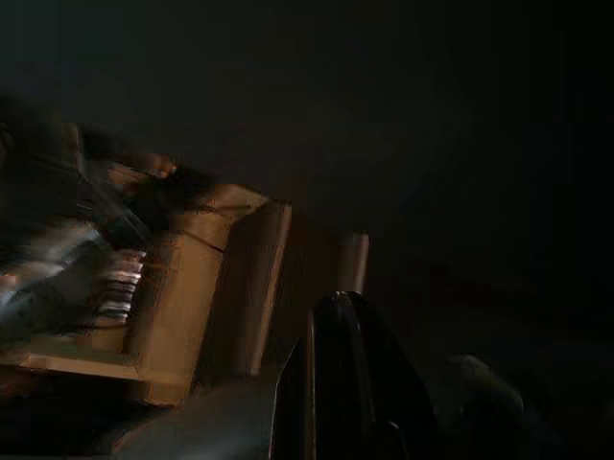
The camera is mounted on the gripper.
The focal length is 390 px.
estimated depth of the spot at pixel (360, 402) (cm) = 7.1
